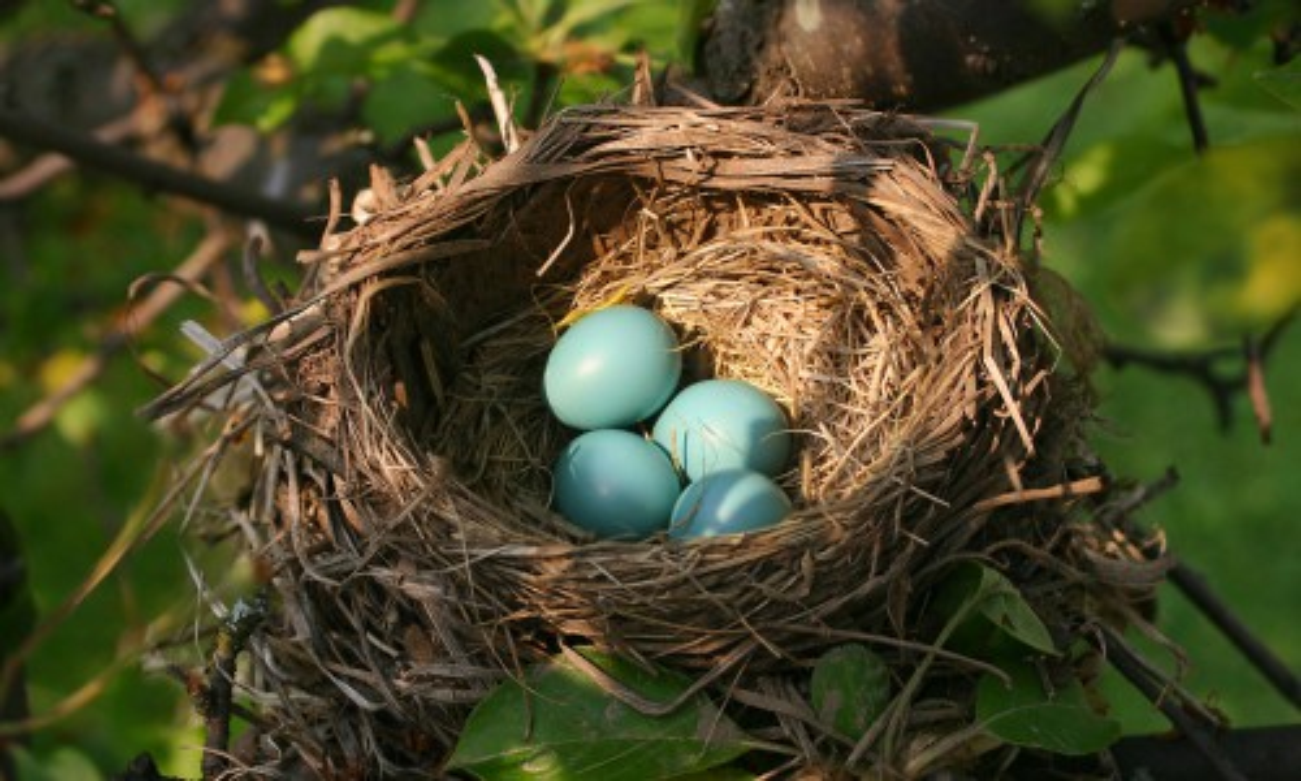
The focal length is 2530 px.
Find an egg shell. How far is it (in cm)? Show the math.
Position in the image: (612, 368)
Edge pixels: (550, 404), (672, 334)
Size in the image = sqrt((672 - 550)**2 + (404 - 334)**2) = 141 px
Real size ~ 2.8 cm
Depth = focal length * real size / size in the image = 2530 * 2.8 / 141 = 50.2 cm
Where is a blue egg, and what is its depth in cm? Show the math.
Position in the image: (724, 428)
Edge pixels: (657, 423), (789, 436)
Size in the image = sqrt((789 - 657)**2 + (436 - 423)**2) = 133 px
Real size ~ 2.6 cm
Depth = focal length * real size / size in the image = 2530 * 2.6 / 133 = 49.5 cm
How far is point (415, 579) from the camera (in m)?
0.418
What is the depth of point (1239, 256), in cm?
24.8
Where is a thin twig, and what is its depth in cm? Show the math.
Position in the image: (1187, 84)
Edge pixels: (1169, 22), (1206, 149)
Size in the image = sqrt((1206 - 1169)**2 + (149 - 22)**2) = 132 px
Real size ~ 2.4 cm
Depth = focal length * real size / size in the image = 2530 * 2.4 / 132 = 46.0 cm
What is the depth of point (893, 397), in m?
0.470
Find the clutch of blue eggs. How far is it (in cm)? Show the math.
Position in the image: (664, 454)
Edge pixels: (550, 355), (774, 524)
Size in the image = sqrt((774 - 550)**2 + (524 - 355)**2) = 281 px
Real size ~ 5.5 cm
Depth = focal length * real size / size in the image = 2530 * 5.5 / 281 = 49.5 cm
